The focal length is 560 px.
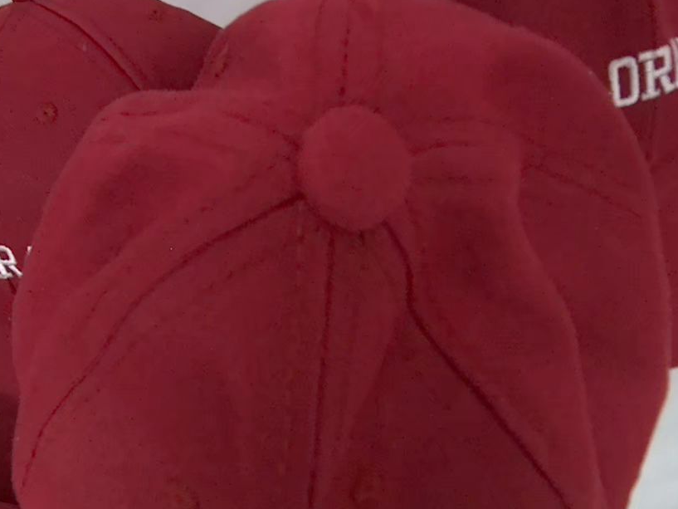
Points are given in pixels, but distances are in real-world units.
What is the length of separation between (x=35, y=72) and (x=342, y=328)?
0.567 feet

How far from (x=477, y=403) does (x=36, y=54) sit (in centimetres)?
19.4

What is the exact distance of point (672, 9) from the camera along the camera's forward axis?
0.705 feet

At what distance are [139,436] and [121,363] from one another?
0.012 meters

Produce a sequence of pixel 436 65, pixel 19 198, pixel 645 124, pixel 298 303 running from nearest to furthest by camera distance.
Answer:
pixel 298 303, pixel 436 65, pixel 19 198, pixel 645 124

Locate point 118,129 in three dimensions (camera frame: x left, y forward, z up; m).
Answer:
(0.043, 0.104, 0.023)

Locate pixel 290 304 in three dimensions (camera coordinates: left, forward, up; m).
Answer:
(0.008, 0.086, -0.007)

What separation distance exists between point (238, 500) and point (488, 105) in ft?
0.260

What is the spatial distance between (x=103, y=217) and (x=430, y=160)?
0.060 metres

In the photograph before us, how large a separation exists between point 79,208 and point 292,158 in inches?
1.71

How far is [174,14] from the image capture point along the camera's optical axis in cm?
21.7

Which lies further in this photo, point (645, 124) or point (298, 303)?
point (645, 124)

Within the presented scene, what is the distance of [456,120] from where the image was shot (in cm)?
10.5

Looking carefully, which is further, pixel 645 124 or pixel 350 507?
pixel 645 124

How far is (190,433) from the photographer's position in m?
0.088

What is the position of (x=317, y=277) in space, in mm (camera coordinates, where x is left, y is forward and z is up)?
(4, 87, -3)

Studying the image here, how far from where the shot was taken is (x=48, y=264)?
4.03 inches

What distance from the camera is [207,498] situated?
0.087 m

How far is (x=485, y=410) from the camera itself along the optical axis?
0.304 feet

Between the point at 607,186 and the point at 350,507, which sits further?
the point at 607,186

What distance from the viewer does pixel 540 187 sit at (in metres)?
0.111

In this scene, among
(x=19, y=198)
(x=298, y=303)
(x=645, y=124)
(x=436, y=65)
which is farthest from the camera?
(x=645, y=124)

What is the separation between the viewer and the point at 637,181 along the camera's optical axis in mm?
119
